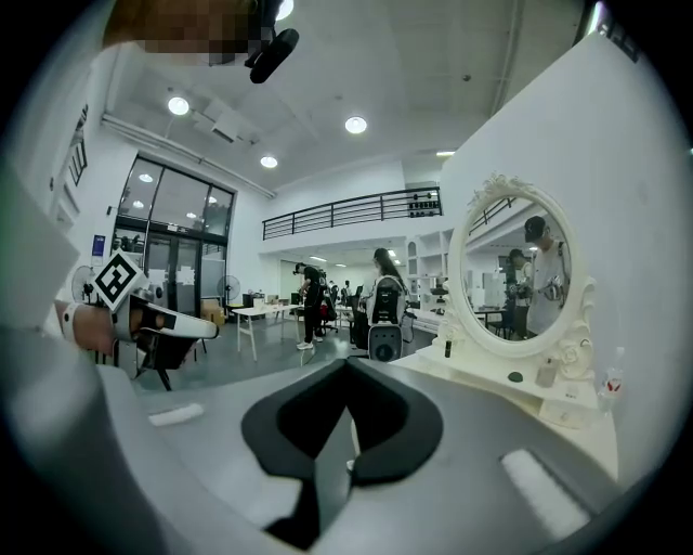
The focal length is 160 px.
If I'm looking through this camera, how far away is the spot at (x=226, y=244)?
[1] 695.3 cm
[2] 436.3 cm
[2] 436.3 cm
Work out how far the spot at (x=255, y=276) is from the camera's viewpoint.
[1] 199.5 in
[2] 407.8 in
[1] 199.5 in
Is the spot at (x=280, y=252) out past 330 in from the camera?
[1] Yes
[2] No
[2] No
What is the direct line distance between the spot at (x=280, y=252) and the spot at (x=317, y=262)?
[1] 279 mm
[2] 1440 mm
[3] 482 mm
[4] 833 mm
[2] 1440 mm
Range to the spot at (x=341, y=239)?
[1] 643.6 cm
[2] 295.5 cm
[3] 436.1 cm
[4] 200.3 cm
[3] 436.1 cm
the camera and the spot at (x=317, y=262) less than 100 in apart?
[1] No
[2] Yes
[1] No
